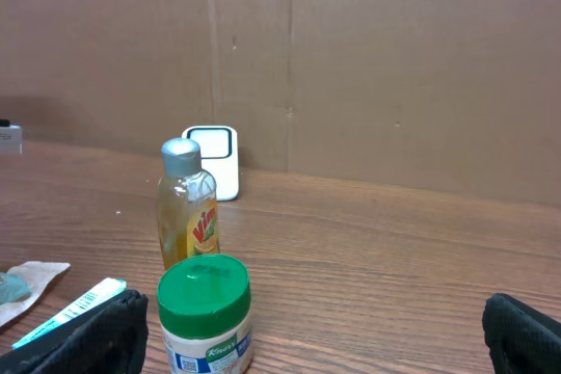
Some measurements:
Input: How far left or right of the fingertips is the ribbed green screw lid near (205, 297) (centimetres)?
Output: 8.3 left
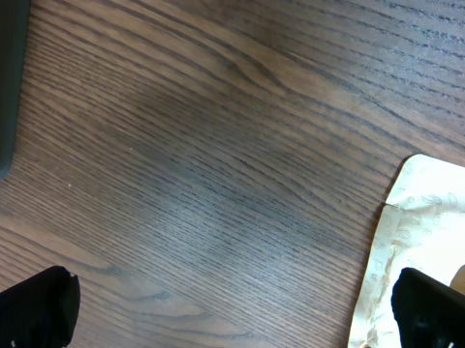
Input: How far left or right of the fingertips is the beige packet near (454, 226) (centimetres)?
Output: 10.9 right
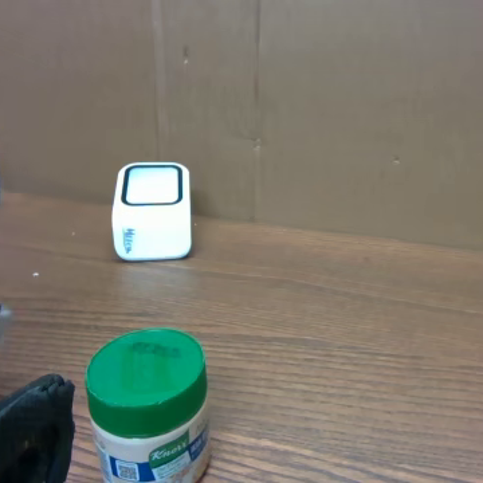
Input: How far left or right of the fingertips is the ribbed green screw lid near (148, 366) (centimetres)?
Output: 8.7 left
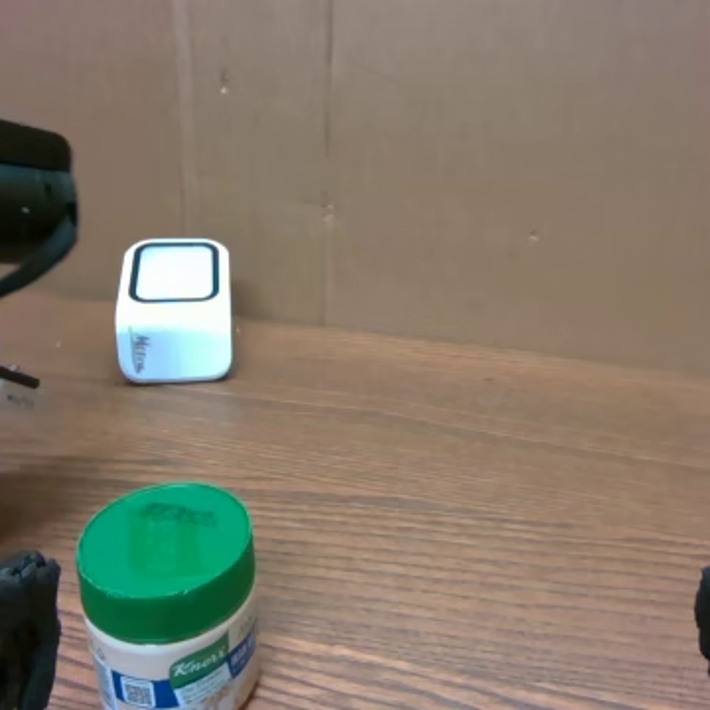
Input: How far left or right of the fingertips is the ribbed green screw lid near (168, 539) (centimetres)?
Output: 8.7 left
